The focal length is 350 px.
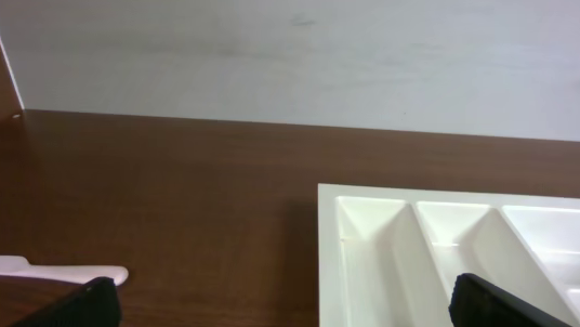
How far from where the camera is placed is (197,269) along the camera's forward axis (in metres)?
0.323

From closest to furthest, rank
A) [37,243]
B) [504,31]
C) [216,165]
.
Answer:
[37,243]
[216,165]
[504,31]

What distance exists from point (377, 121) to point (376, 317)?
1.265ft

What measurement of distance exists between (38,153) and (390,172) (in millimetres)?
507

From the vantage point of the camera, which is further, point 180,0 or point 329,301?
point 180,0

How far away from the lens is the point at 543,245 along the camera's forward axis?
1.143ft

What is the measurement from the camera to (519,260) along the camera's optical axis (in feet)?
0.946

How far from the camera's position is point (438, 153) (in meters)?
0.543

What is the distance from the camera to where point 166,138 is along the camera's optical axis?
562mm

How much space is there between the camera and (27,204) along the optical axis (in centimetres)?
40.2

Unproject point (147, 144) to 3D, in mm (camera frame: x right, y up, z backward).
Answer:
(-220, 29, -541)

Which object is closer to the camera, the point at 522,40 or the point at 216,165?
the point at 216,165

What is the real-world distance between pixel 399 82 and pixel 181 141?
364 mm

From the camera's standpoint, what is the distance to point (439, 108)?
590 millimetres

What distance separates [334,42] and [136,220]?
15.20 inches

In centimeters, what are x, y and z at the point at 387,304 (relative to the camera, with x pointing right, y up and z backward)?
(8.5, -12.2, -30.2)

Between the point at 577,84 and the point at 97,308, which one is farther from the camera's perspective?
the point at 577,84

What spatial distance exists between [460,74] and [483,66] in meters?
0.035

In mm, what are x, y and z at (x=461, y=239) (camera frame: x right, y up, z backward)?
(173, -77, -352)

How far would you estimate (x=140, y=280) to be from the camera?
0.309 metres

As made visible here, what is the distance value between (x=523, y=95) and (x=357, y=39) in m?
0.288

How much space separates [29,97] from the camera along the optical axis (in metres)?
0.632

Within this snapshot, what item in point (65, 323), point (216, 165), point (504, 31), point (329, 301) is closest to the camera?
point (65, 323)
